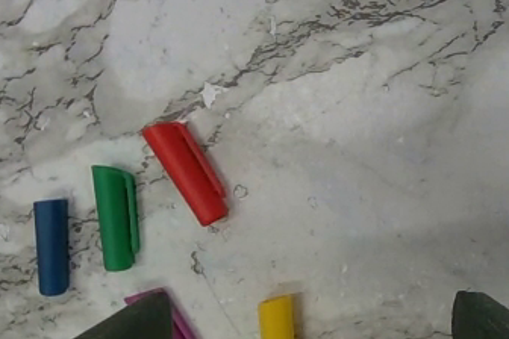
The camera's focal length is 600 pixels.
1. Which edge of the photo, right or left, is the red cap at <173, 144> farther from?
right
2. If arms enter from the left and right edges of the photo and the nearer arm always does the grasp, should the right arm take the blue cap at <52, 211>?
no
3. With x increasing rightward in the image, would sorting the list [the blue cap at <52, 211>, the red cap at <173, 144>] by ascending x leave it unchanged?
yes
